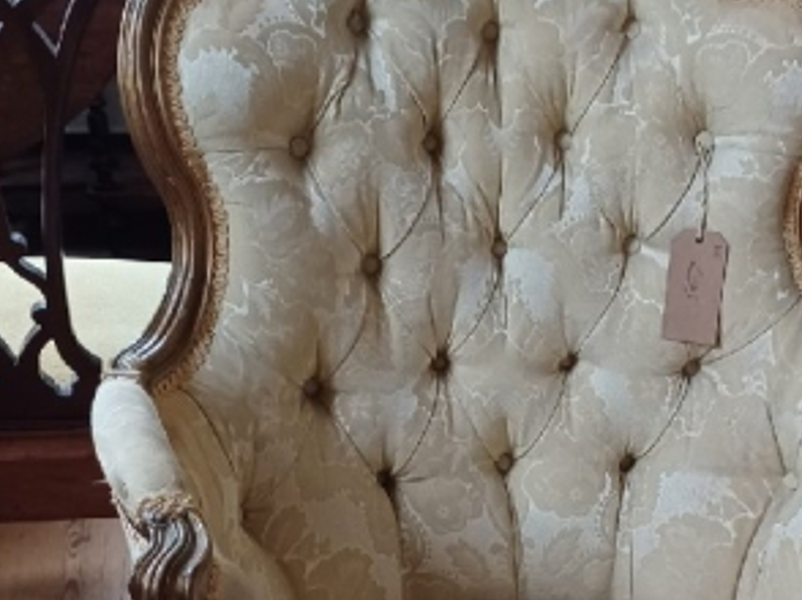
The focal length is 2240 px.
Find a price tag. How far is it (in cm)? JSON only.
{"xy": [696, 287], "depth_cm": 180.6}
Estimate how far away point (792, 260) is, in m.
1.809
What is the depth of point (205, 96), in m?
1.670
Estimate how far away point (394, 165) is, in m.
1.755
